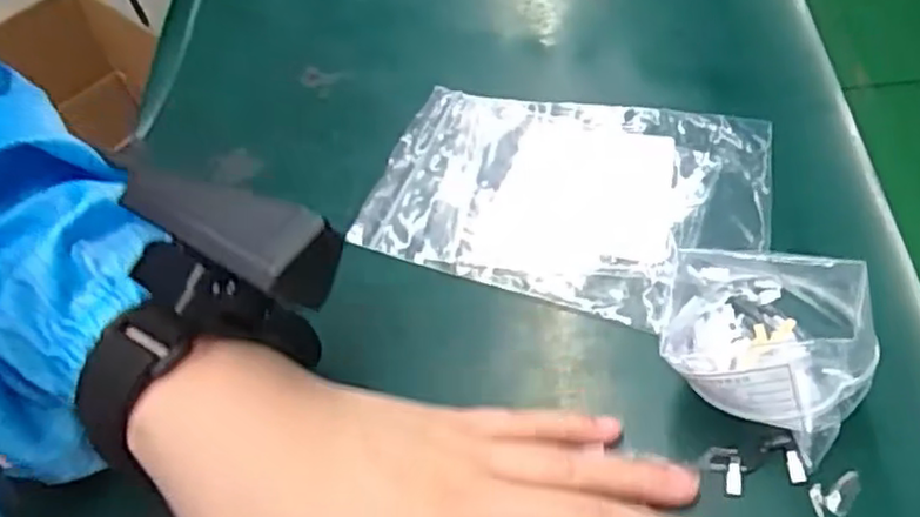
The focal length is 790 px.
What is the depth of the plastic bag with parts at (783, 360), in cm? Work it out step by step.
Endpoints: (659, 349), (880, 350)
True span ≈ 7.9 cm
Span in the image = √((880 − 659)² + (350 − 349)²) = 221 px
Depth = focal length × true span ÷ span in the image = 790 × 7.9 ÷ 221 = 28.2 cm
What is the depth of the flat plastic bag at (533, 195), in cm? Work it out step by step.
Endpoints: (364, 200), (771, 242)
True span ≈ 18.8 cm
Span in the image = √((771 − 364)² + (242 − 200)²) = 409 px
Depth = focal length × true span ÷ span in the image = 790 × 18.8 ÷ 409 = 36.3 cm
